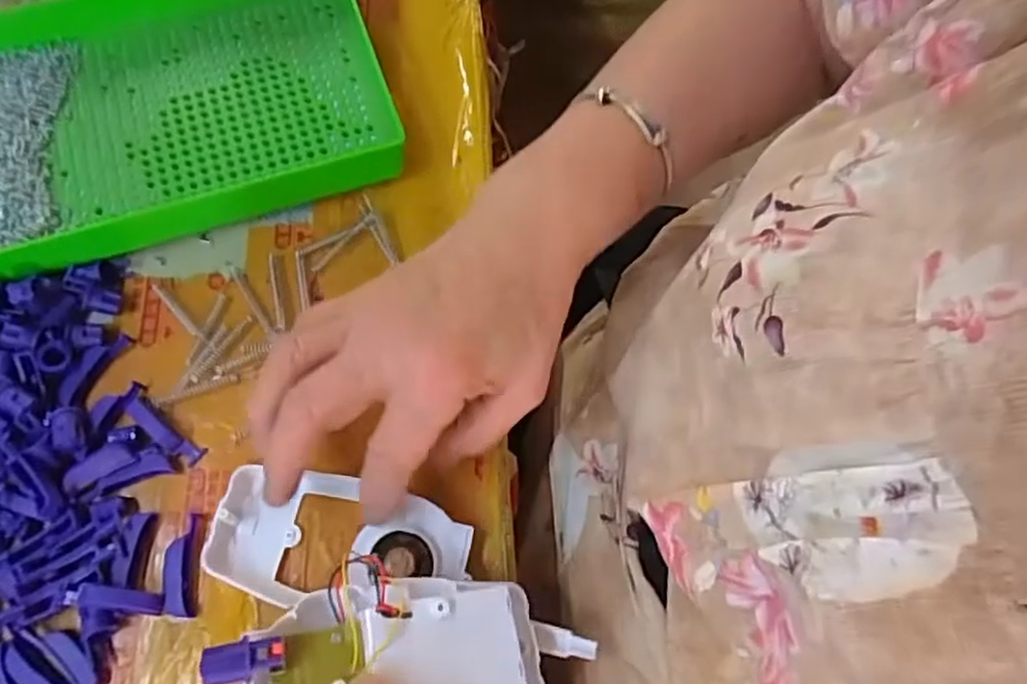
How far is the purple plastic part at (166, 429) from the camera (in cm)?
33.3
